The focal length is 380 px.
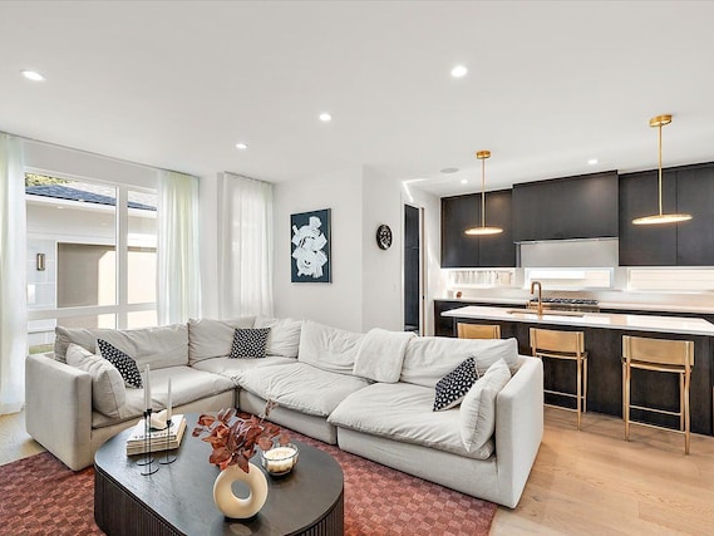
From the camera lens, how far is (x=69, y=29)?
2.07 metres

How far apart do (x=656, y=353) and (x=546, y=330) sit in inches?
31.9

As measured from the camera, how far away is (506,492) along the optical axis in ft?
7.08

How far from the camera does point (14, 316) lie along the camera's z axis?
3657 mm

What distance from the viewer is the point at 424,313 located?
20.7ft

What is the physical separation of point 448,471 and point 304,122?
9.50 feet

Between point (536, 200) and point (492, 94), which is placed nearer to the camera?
point (492, 94)

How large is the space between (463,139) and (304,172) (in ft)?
7.02

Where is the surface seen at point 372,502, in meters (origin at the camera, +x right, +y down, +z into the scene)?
(0.09, 1.37, 2.23)

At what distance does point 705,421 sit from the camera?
3137mm

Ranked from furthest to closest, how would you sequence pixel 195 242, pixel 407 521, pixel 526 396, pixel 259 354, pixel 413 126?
pixel 195 242 → pixel 259 354 → pixel 413 126 → pixel 526 396 → pixel 407 521

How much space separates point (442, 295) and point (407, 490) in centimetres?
463

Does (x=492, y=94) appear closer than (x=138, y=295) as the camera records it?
Yes

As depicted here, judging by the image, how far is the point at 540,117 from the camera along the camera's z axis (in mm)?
3237

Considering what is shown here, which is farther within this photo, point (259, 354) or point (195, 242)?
point (195, 242)

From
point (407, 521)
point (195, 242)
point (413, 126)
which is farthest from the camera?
point (195, 242)

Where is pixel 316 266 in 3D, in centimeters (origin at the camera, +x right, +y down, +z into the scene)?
(-53, -2, 508)

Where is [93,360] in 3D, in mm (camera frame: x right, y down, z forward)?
(-1975, 697, 2882)

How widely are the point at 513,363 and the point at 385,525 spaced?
58.5 inches

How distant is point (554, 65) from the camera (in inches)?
95.7

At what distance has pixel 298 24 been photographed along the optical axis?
6.65ft

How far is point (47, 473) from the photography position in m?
2.56

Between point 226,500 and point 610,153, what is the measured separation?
488 centimetres
